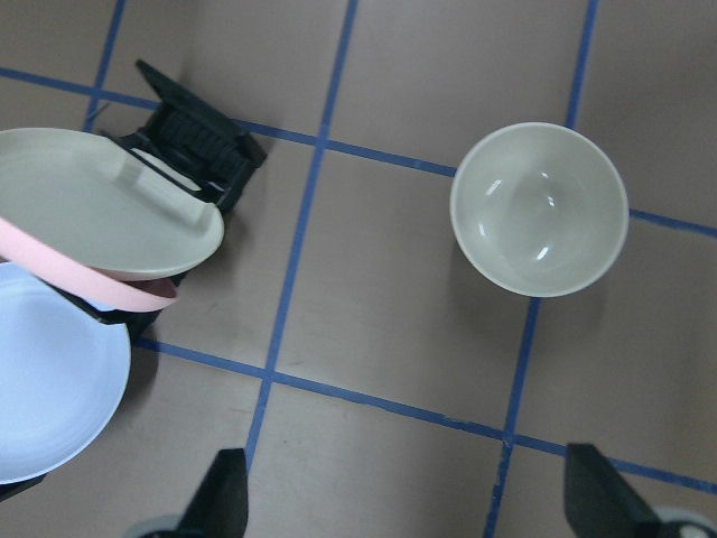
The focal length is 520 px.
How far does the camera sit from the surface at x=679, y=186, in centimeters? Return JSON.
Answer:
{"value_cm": 52.0}
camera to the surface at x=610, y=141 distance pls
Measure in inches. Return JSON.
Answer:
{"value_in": 20.7}
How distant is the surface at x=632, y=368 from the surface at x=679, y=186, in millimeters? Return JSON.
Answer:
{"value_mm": 188}
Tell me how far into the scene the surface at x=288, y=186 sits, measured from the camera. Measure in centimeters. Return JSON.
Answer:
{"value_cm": 53.0}
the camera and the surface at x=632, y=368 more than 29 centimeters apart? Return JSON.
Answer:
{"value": true}
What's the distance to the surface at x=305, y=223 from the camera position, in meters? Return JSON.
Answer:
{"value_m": 0.527}
